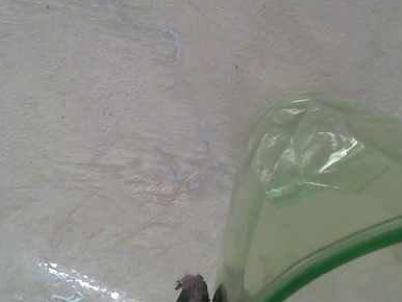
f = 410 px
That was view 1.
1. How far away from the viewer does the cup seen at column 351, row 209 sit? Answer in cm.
18.6
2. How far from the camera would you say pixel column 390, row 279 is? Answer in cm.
20.3
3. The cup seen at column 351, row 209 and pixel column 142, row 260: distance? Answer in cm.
10.4
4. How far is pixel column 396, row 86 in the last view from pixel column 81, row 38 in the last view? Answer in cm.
16.0
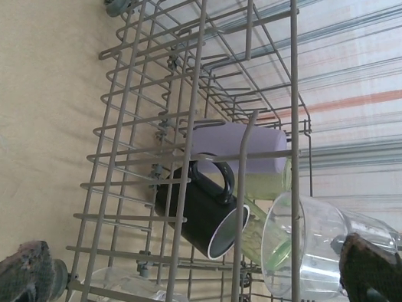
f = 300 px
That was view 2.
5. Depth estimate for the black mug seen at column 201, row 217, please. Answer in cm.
34.6
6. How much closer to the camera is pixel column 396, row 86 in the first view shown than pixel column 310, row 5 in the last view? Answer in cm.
25.9
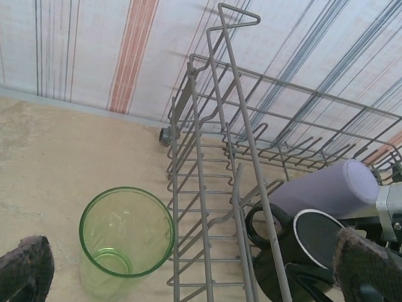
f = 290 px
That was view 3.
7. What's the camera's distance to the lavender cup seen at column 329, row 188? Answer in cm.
37.2
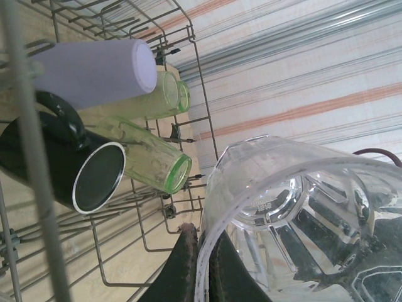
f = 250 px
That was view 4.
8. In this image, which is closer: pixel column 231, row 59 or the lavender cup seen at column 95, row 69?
lavender cup seen at column 95, row 69
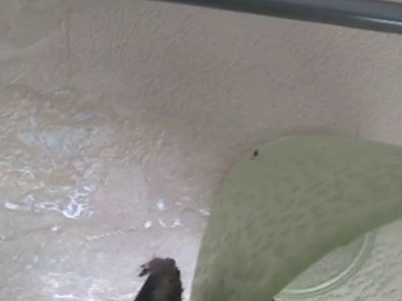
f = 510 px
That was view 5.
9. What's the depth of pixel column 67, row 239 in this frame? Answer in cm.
17.8
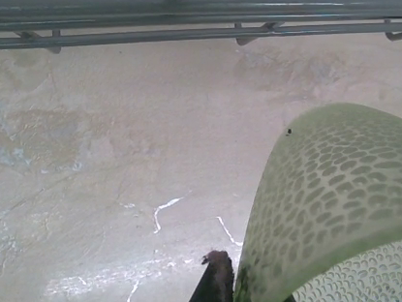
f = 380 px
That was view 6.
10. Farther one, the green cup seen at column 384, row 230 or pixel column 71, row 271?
pixel column 71, row 271
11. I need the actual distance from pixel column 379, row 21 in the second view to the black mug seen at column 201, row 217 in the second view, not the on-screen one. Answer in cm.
42.8
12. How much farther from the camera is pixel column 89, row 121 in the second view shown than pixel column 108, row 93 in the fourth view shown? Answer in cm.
6.7
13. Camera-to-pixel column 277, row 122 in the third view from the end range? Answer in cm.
84.8
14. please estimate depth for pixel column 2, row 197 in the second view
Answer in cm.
25.6
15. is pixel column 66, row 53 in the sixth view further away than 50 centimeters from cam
no
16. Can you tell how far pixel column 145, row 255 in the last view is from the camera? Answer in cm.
27.8
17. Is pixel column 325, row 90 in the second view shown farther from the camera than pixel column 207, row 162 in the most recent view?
yes
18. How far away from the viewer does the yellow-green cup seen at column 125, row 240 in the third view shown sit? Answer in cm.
34.6
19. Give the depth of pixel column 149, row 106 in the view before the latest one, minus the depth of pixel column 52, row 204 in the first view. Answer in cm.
-2.8
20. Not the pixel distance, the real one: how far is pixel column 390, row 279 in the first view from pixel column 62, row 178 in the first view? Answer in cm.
17.3
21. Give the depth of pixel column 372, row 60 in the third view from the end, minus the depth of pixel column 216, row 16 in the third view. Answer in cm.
32.1
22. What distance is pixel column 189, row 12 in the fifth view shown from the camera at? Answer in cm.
16.7
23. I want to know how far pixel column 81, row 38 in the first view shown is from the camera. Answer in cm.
20.1
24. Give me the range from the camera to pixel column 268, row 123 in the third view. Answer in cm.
60.0
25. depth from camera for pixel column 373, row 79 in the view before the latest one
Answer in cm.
17.3
